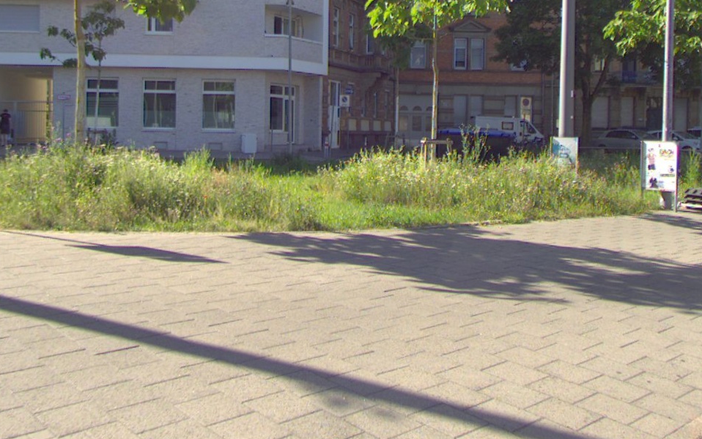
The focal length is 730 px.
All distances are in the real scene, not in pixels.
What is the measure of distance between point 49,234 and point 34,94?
36.2 metres

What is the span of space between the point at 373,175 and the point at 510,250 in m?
5.37

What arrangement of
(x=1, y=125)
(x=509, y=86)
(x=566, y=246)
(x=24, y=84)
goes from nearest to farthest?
(x=566, y=246)
(x=1, y=125)
(x=24, y=84)
(x=509, y=86)

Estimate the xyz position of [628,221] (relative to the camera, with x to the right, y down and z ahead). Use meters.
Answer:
(4.18, 0.01, 11.46)

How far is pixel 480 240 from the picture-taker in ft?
29.7

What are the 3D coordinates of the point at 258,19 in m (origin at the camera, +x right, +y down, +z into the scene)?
(-4.33, -8.99, 33.07)

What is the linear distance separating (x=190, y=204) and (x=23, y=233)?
8.41 feet

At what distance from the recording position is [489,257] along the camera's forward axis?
7.91 metres

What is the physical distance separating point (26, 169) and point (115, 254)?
4.82 m

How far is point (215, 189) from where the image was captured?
10383 mm

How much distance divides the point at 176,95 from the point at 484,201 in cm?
2463

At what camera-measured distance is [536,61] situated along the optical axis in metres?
40.2

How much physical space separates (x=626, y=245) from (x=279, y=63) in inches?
1020

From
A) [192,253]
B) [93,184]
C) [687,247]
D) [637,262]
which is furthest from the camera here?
[93,184]

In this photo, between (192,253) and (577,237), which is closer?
(192,253)

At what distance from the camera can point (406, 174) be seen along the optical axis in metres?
12.8

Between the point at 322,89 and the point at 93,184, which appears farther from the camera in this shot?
the point at 322,89

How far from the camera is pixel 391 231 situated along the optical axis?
9.30 m

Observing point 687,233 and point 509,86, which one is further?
point 509,86

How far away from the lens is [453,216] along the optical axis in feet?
35.1

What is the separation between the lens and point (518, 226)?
1027 centimetres

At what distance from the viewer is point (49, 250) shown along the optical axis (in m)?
7.06

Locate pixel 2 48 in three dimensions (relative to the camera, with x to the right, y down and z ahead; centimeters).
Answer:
(-1612, -756, 3199)
